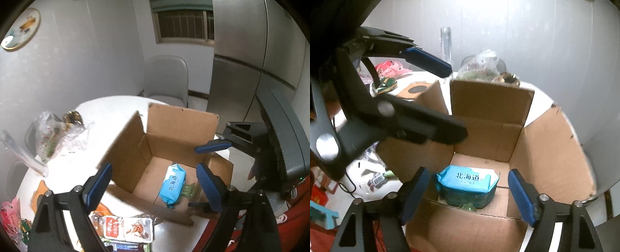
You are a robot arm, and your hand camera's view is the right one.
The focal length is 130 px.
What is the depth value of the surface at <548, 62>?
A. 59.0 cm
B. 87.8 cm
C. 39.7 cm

B

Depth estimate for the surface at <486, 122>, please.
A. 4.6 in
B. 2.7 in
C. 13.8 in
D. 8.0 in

D

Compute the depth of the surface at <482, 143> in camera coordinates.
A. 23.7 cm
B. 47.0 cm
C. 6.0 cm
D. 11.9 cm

A

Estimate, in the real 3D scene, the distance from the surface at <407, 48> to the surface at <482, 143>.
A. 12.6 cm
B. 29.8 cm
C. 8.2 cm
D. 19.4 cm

D

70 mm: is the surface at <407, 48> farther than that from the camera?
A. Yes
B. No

A

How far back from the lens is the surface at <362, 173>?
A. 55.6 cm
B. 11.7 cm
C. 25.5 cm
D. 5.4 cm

C

